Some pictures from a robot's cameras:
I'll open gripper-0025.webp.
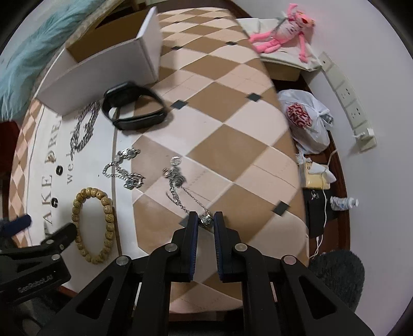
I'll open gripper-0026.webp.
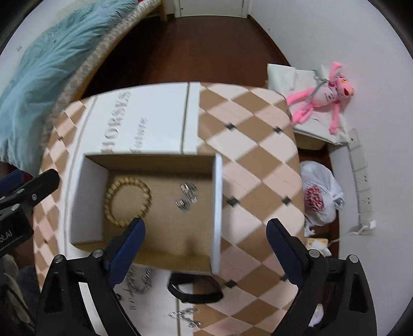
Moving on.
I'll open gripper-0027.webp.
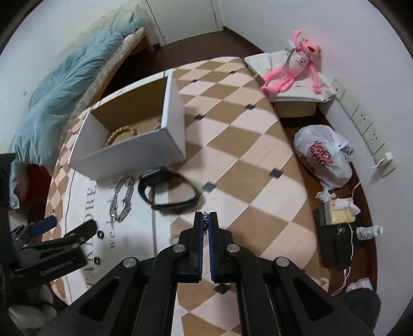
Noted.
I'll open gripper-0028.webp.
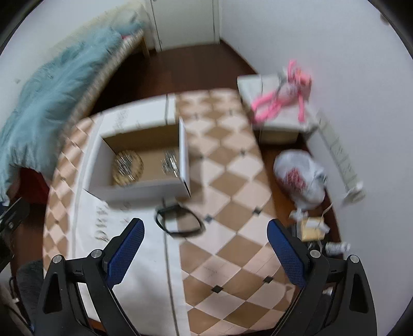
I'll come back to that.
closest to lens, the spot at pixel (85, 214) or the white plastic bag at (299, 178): the spot at pixel (85, 214)
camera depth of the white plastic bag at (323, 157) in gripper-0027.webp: 432 mm
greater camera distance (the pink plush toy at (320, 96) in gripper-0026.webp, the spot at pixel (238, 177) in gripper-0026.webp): the pink plush toy at (320, 96) in gripper-0026.webp
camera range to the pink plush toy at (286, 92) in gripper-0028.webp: 642 mm
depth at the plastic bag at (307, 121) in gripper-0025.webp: 440 mm
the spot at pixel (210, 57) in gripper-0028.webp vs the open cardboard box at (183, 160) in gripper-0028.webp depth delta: 1214 mm
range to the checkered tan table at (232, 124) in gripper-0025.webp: 150 mm
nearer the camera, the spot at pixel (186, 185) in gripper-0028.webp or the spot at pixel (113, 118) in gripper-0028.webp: the spot at pixel (186, 185) in gripper-0028.webp
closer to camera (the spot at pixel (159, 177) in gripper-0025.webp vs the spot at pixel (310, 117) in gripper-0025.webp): the spot at pixel (159, 177) in gripper-0025.webp
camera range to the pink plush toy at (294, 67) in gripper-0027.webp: 524 mm
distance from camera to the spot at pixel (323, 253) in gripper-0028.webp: 530 mm
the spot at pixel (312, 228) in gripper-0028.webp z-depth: 538 mm
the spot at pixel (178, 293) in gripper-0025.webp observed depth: 120 mm
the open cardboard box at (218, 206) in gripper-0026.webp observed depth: 145 mm
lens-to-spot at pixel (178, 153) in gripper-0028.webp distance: 317 mm
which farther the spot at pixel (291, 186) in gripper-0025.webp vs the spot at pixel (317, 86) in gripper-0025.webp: the spot at pixel (317, 86) in gripper-0025.webp
